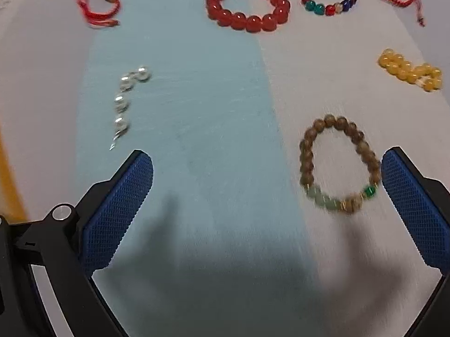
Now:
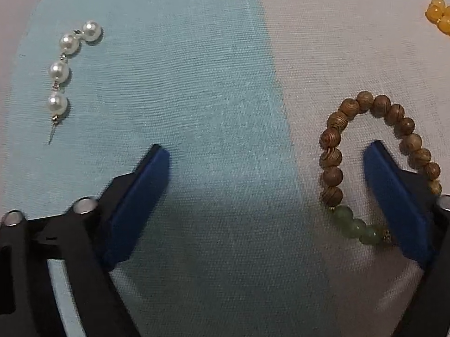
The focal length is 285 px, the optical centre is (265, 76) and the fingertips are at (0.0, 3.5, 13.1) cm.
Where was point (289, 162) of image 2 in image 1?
[280, 158]
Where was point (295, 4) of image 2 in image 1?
[284, 58]
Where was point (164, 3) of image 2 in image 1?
[194, 55]
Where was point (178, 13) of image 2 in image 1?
[206, 62]
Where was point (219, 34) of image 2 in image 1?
[235, 78]
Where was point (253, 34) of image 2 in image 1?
[257, 79]
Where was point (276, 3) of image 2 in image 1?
[271, 58]
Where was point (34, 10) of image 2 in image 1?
[89, 53]
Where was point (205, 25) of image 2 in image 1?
[225, 71]
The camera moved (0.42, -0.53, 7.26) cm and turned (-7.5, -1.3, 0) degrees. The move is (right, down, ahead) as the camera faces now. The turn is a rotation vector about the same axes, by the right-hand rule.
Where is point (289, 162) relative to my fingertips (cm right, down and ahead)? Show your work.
In image 1: (280, 158)
Lens distortion: small
Corrected for the turn = (280, 158) rotated by (7.5, 1.3, 0) degrees = (286, 119)
Parallax in y = 119 - 162 = -43 px
Pixels from centre = 119 - 76 = 43 px
Depth = (focal length · move down - pixels from centre · move ahead) / parallax = (285 · (-0.53) - 43 · 7.26) / (-43) = (-151.05 - 312.18) / (-43) = -463.23 / (-43) = 10.8 cm
Right of the camera = (x - centre x) · depth / focal length = (289 - 265) · 10.8 / 285 = 0.9 cm
Down from the camera = (y - centre y) · depth / focal length = (162 - 76) · 10.8 / 285 = 3.3 cm
Offset = (right, down, depth) - fingertips = (0.9, 3.3, 10.8) - (0.0, 3.5, 13.1) = (0.9, -0.2, -2.3) cm
Between the fingers? yes
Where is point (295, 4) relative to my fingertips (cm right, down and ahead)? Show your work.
In image 1: (284, 58)
Lens distortion: too large to triangulate
Depth by eye ≈ 14.8 cm
Right of the camera = (x - centre x) · depth / focal length = (295 - 265) · 14.8 / 285 = 1.6 cm
Down from the camera = (y - centre y) · depth / focal length = (4 - 76) · 14.8 / 285 = -3.7 cm
Offset = (right, down, depth) - fingertips = (1.6, -3.7, 14.8) - (0.0, 3.5, 13.1) = (1.6, -7.2, 1.7) cm
Between the fingers? no
